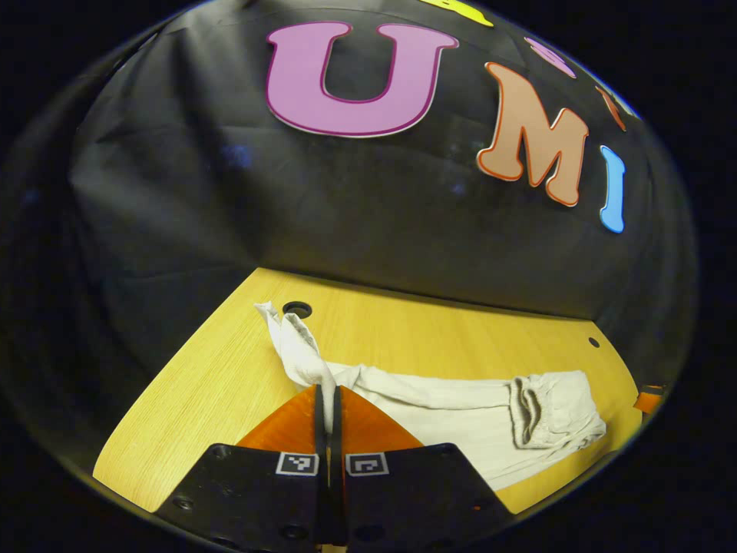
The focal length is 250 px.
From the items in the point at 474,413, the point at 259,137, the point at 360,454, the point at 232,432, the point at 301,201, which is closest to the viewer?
the point at 360,454

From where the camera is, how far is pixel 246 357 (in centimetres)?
29.1

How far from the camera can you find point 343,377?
10.94 inches

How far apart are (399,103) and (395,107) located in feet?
0.04

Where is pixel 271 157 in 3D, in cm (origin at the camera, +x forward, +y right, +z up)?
(34.9, -15.7, 23.4)

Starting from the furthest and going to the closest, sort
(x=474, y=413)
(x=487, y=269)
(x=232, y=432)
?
(x=487, y=269), (x=474, y=413), (x=232, y=432)

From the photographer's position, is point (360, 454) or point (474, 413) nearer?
point (360, 454)

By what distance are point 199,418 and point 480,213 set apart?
1.840 ft

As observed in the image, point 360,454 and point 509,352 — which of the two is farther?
point 509,352

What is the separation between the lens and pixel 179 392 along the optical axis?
0.20m

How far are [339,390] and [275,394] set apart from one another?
0.576ft

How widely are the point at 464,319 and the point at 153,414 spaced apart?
1.894 feet

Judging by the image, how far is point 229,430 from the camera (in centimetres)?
18.0

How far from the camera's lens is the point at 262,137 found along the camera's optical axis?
323mm

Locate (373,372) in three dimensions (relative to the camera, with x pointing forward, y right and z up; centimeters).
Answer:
(29.5, 1.0, -13.9)

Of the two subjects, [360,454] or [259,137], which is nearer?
[360,454]

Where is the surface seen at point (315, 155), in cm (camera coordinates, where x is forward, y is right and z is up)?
(35.3, -7.9, 22.7)

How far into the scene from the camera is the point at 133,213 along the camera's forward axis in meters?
0.32

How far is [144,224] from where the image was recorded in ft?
1.13

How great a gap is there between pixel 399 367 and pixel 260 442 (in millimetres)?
296

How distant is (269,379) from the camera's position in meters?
0.27

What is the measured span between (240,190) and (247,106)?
185 mm

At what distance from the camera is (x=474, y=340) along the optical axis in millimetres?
438
